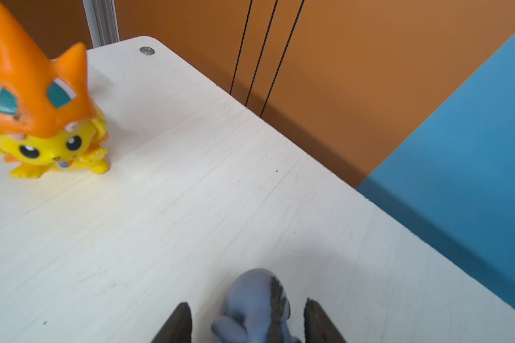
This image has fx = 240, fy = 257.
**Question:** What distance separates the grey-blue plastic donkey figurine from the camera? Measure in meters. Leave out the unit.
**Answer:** 0.078

